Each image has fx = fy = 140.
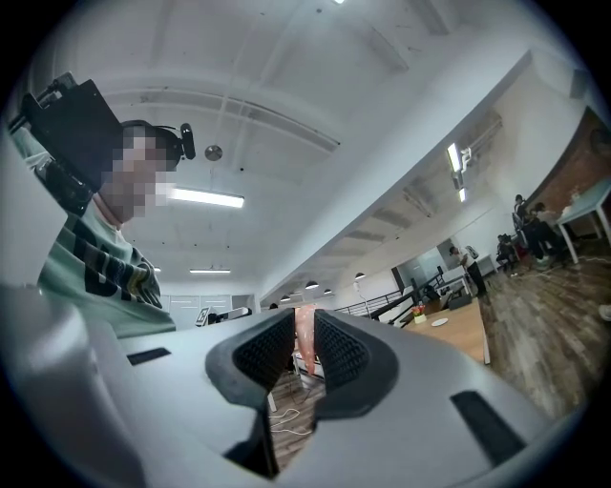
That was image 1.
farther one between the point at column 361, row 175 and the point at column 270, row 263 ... point at column 270, row 263
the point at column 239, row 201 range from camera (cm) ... 196
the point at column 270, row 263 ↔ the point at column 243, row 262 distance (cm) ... 175
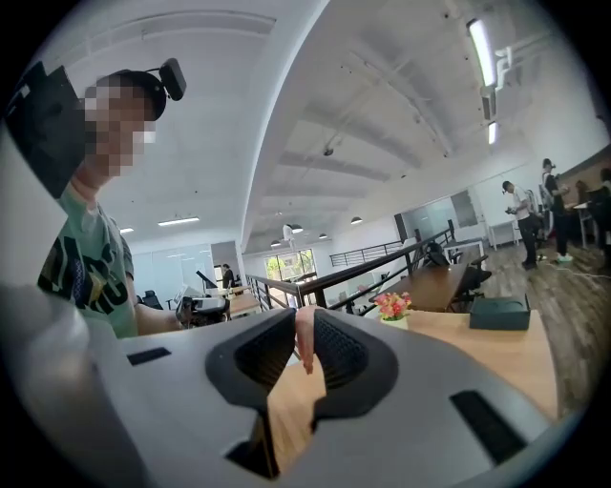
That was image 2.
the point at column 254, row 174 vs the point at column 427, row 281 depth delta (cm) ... 39
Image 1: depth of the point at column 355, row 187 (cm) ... 181
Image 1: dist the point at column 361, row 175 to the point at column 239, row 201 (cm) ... 175
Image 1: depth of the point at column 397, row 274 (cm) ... 705
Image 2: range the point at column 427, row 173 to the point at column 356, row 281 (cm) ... 662
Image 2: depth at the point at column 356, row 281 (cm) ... 818
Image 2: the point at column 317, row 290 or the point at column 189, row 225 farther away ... point at column 189, row 225
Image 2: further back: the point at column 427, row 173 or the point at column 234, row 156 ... point at column 427, row 173
